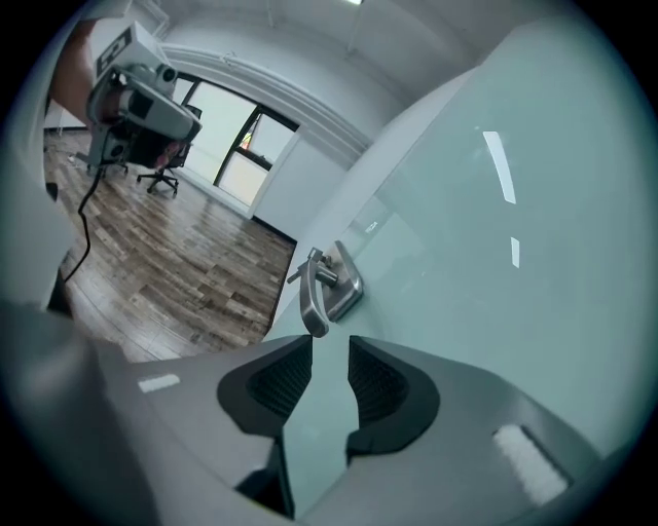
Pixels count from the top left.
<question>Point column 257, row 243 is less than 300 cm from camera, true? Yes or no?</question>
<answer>Yes</answer>
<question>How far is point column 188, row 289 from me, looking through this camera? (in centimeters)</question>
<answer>Looks like 101.9 cm.</answer>
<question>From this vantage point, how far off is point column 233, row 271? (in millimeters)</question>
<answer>That's 1478 mm.</answer>
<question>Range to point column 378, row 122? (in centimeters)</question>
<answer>160.1 cm from the camera.</answer>
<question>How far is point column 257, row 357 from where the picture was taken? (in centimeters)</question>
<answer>About 6.7 cm from the camera.</answer>
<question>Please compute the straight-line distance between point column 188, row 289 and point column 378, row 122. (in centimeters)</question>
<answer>Just about 280.9 cm.</answer>
